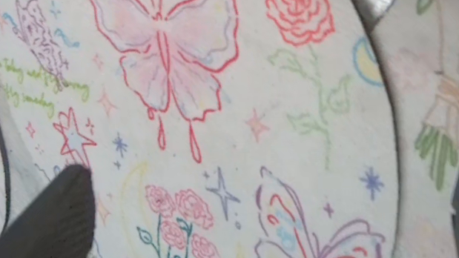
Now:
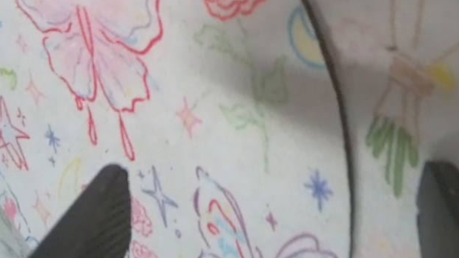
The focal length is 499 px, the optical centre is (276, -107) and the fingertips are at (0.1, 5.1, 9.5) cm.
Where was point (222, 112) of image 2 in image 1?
[288, 120]
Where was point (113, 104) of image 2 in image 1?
[185, 114]
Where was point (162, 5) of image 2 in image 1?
[239, 32]
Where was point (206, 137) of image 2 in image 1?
[272, 141]
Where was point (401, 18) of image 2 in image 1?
[448, 50]
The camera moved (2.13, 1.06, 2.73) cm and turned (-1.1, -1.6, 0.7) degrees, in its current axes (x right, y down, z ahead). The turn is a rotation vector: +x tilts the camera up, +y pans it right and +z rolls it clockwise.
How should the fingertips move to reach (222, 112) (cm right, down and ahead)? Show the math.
In image 1: (288, 120)
Lens distortion: small
Without the rotation = (288, 120) rotated by (1.1, 1.6, -0.7) degrees = (304, 109)
Disparity in x = 304 - 222 = 82 px
Pixels from centre = 304 - 276 = 28 px
Depth = (focal length * move right - pixels from centre * move ahead) / disparity = (499 * 2.13 - 28 * 2.73) / 82 = (1062.87 - 76.44) / 82 = 986.43 / 82 = 12.0 cm
Right of the camera ~ -1.3 cm
Down from the camera ~ 4.9 cm
Offset = (right, down, depth) - fingertips = (-1.3, 4.9, 12.0) - (0.1, 5.1, 9.5) = (-1.4, -0.2, 2.5) cm
Between the fingers? no
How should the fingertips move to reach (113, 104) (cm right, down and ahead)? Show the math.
In image 1: (185, 114)
Lens distortion: small
Without the rotation = (185, 114) rotated by (1.1, 1.6, -0.7) degrees = (203, 103)
Disparity in x = 203 - 113 = 90 px
Pixels from centre = 203 - 276 = -73 px
Depth = (focal length * move right - pixels from centre * move ahead) / disparity = (499 * 2.13 - (-73) * 2.73) / 90 = (1062.87 - (-199.29)) / 90 = 1262.16 / 90 = 14.0 cm
Right of the camera ~ -4.5 cm
Down from the camera ~ 5.5 cm
Offset = (right, down, depth) - fingertips = (-4.5, 5.5, 14.0) - (0.1, 5.1, 9.5) = (-4.6, 0.4, 4.5) cm
Between the fingers? no
